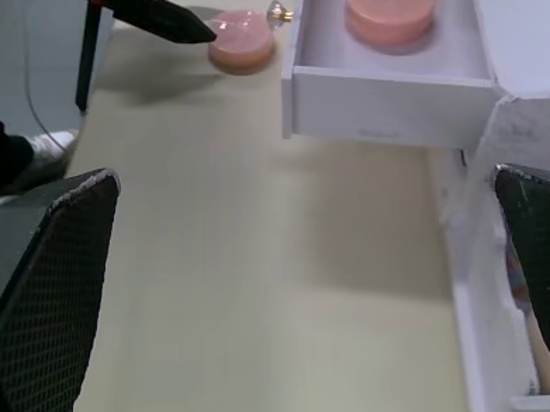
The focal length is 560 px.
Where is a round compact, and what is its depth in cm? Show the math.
Pixel: (391, 4)
Opposite edges: (346, 8), (433, 8)
Apparent size = 433 - 346 = 87 px
True size ≈ 4.9 cm
Distance = focal length × true size / apparent size = 560 × 4.9 / 87 = 31.5 cm
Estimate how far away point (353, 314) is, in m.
0.285
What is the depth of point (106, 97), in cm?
39.8
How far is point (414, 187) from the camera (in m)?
0.334
